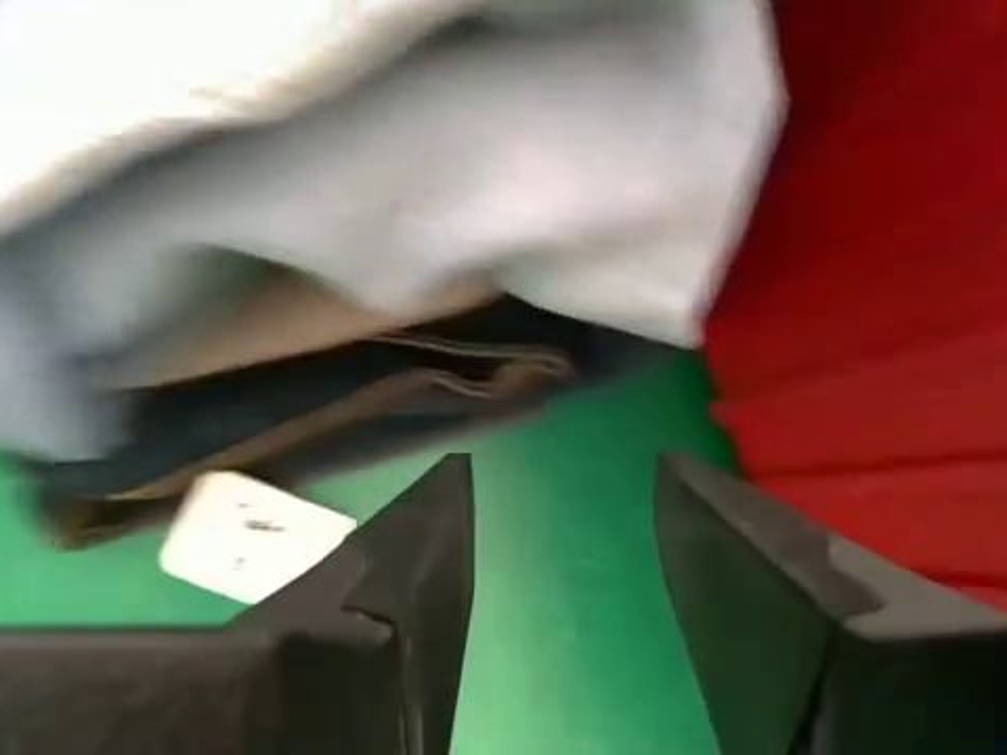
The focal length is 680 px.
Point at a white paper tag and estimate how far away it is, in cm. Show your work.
Location: (250, 535)
Edges: (234, 598), (278, 489)
Size in the image = sqrt((278 - 234)^2 + (598 - 489)^2) = 118 px
Actual size ≈ 3.8 cm
Depth = focal length * actual size / size in the image = 680 * 3.8 / 118 = 21.9 cm
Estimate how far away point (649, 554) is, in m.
0.27
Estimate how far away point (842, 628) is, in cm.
5.7
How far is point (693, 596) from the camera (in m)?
0.09
